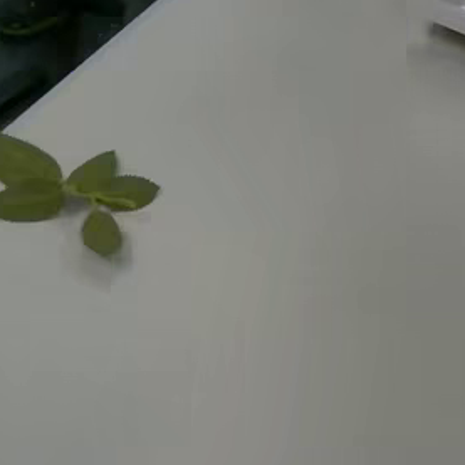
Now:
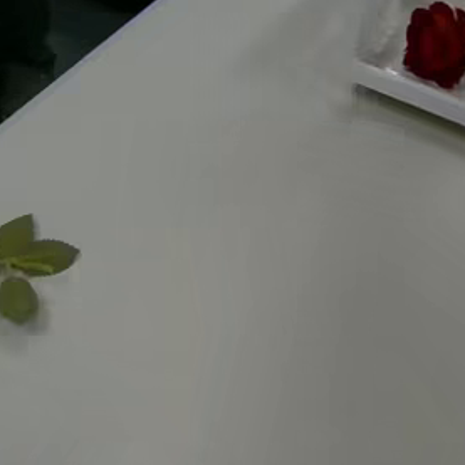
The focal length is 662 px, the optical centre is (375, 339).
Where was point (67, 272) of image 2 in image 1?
[149, 208]
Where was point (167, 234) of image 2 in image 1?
[243, 173]
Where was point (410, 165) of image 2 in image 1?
out of view
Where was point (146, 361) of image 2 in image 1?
[224, 297]
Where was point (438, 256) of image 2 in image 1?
out of view
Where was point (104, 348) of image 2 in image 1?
[184, 282]
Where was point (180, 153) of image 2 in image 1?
[256, 93]
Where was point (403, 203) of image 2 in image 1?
out of view
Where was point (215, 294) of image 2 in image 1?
[291, 233]
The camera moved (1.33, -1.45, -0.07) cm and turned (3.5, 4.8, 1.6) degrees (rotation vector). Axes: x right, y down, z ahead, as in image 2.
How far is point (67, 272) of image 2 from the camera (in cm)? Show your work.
In image 1: (149, 208)
Lens distortion: small
Without the rotation = (149, 208) rotated by (-3.5, -4.8, -1.6) degrees = (85, 253)
Shift in y = 253 − 272 = -19 px
Pixels from centre = 253 − 339 = -86 px
Depth = (focal length × move down − pixels from centre × move ahead) ÷ shift = (662 × (-1.45) − (-86) × (-0.07)) ÷ (-19) = (-959.9 − 6.02) ÷ (-19) = -965.92 ÷ (-19) = 50.8 cm
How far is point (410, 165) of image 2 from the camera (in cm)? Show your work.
In image 1: out of view, so can't triangulate
Estimated depth ≈ 68.1 cm
